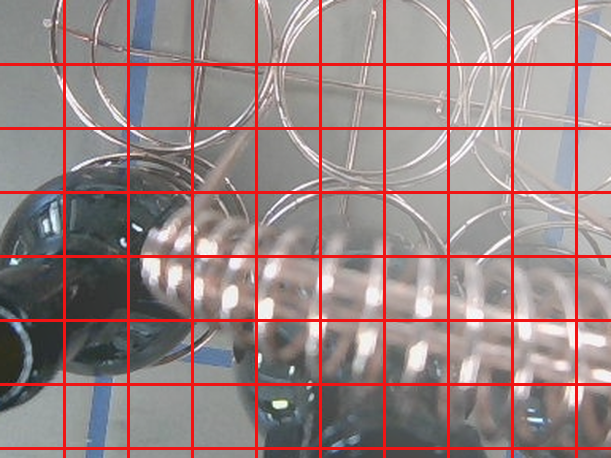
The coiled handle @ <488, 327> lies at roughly 0.079 metres from the camera.
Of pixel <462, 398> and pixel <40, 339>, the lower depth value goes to pixel <462, 398>.
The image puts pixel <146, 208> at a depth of 0.231 metres.
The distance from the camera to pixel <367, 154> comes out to 0.393 metres.
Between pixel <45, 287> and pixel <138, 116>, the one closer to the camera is pixel <45, 287>.
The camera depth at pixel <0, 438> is 0.424 metres.
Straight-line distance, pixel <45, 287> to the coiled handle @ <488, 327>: 0.110 metres.
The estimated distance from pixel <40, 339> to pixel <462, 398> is 0.099 metres.
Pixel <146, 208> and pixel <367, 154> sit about 0.185 metres from each other.
